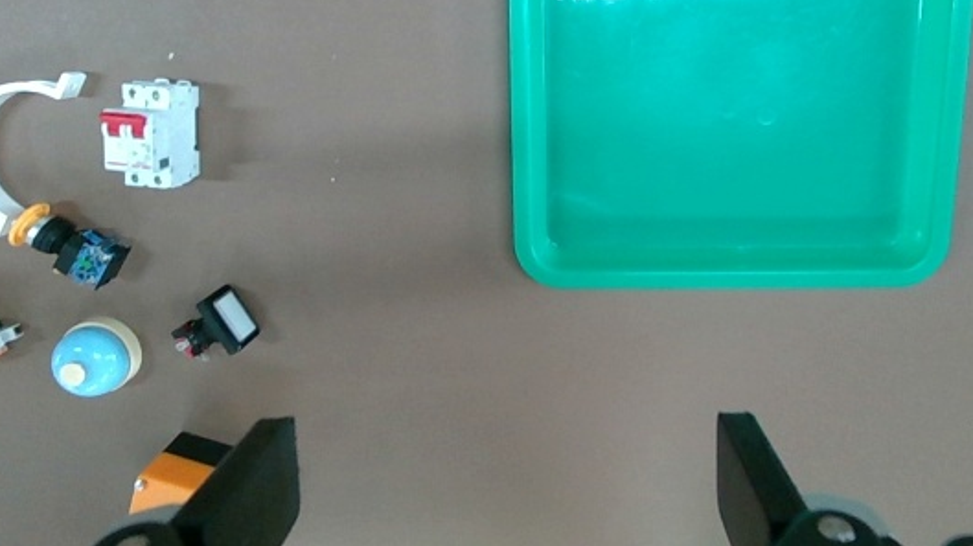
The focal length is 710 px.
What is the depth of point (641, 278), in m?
0.552
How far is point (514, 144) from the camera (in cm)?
53.9
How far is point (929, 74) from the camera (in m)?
0.526
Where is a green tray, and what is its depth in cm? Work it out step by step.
Location: (740, 102)
Edges: (512, 109), (961, 109)
Size in the image = 961 − 512 = 449 px
Real size ≈ 32.9 cm
Distance from the camera = focal length × real size ÷ size in the image = 710 × 32.9 ÷ 449 = 52.0 cm
